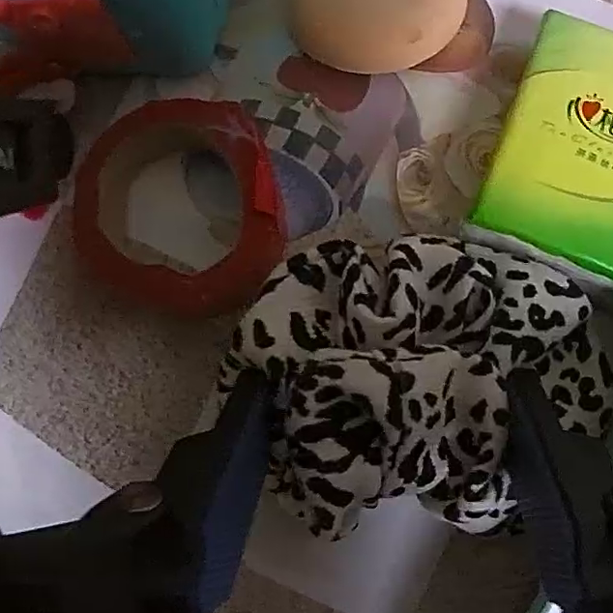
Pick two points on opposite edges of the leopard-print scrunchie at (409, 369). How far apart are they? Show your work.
Physical size ≈ 5.2 cm
Opposite edges: (407, 236), (415, 501)
Apparent size = √((415 - 407)² + (501 - 236)²) = 265 px
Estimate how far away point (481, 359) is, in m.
0.108
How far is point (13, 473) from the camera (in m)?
0.130
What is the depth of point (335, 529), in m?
0.102
